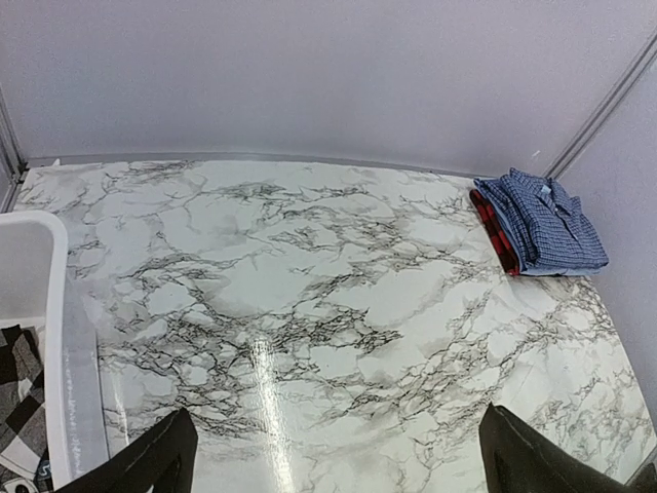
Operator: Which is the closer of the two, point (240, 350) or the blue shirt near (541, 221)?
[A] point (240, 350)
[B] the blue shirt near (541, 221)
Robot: A
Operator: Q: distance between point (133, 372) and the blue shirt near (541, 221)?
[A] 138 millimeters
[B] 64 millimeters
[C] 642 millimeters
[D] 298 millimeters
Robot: C
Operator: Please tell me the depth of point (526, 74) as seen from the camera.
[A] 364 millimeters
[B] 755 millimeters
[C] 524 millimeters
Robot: C
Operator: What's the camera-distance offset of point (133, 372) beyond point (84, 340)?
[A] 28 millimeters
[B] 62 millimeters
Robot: B
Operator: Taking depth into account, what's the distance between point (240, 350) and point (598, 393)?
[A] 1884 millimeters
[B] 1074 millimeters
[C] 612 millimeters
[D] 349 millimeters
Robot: C
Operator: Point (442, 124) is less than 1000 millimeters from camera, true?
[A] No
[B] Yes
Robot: B
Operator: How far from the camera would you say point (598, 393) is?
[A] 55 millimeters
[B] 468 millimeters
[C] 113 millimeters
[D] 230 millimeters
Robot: B
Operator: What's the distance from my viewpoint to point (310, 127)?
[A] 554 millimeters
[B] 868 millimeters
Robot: A
